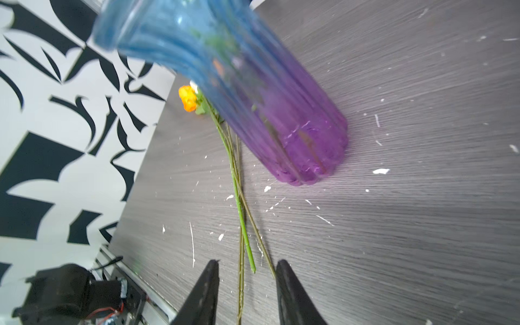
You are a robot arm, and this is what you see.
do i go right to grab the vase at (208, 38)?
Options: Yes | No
No
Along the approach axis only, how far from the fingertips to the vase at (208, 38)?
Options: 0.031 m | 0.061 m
0.061 m
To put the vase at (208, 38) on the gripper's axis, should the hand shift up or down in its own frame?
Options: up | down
up
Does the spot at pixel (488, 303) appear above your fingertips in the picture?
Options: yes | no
no
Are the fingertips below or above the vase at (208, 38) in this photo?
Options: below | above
below
